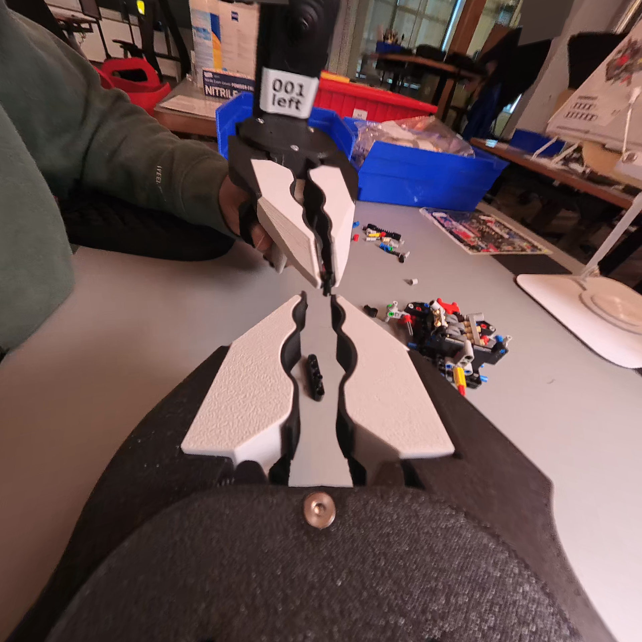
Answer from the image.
Between the printed sheet at pixel column 483, row 232 and the short black lego beam at pixel column 314, row 377, the one that comes first in depth is the short black lego beam.
The actual distance between the short black lego beam at pixel column 314, row 377 and the grey table at pixel column 139, row 330 is close to 15 cm.
The distance from the camera to the partly built lego chassis at pixel column 455, row 337 is 24 cm.
Measured from the camera, the grey table at pixel column 139, row 330 is 22 cm away.
The surface at column 619, row 305 lies at roughly 37 cm from the camera.
